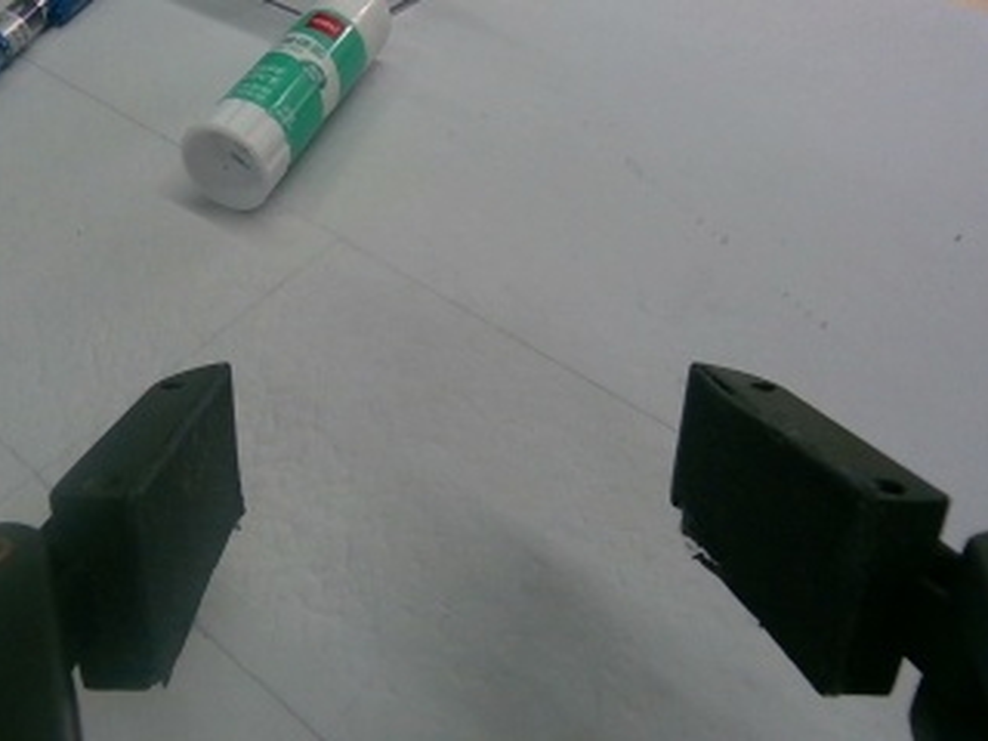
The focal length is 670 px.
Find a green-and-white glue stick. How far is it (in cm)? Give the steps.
Location: (242, 149)
Opposite edges: (259, 62), (318, 121)
Size in the image = sqrt((318 - 259)^2 + (121 - 62)^2) = 83 px
Physical size: about 2.2 cm
Depth = focal length * physical size / size in the image = 670 * 2.2 / 83 = 17.8 cm
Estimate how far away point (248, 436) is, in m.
0.141
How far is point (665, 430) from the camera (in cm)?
14.8
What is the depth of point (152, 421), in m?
0.079
